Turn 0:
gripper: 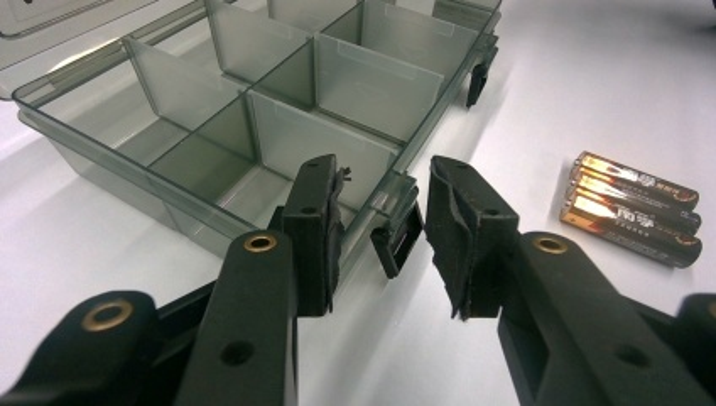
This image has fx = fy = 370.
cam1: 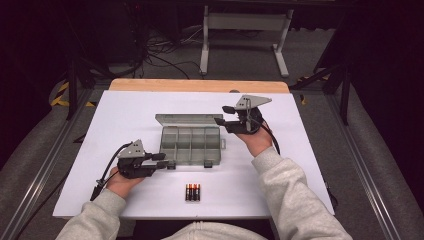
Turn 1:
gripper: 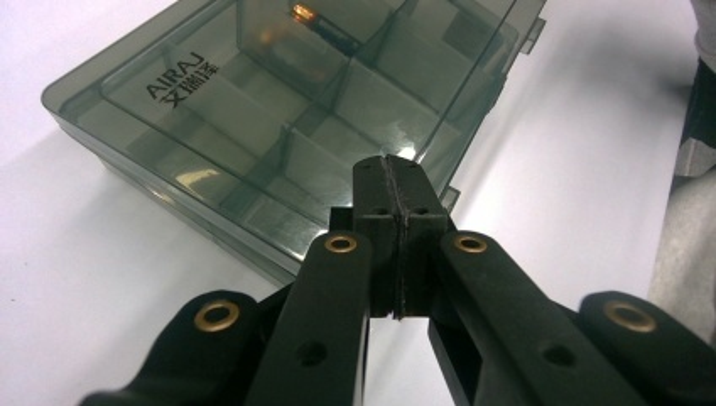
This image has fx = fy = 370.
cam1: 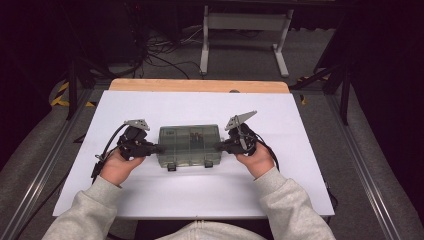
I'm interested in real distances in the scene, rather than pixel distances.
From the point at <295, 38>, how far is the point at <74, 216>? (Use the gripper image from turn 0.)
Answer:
12.2 cm
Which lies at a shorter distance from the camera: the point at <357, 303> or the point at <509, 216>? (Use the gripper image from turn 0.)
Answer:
The point at <509, 216>
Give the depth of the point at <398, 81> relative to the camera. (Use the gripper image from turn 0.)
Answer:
16.2 cm
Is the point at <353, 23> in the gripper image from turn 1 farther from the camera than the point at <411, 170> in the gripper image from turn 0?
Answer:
Yep
